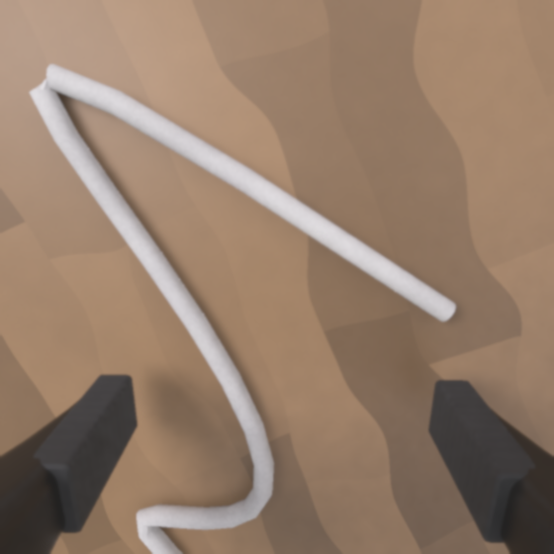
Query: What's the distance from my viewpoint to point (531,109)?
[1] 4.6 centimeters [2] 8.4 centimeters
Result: [2]
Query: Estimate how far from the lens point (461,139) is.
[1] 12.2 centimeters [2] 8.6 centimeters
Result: [2]
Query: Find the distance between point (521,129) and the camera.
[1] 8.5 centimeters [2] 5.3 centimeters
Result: [1]
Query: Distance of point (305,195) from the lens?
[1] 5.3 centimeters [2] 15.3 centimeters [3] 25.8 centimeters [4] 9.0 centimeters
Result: [4]
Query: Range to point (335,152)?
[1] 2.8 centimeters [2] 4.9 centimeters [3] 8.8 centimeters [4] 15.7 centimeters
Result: [3]
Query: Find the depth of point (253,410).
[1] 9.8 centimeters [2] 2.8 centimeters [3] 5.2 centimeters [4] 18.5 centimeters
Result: [1]
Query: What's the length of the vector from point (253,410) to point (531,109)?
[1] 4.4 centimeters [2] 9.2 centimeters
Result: [2]
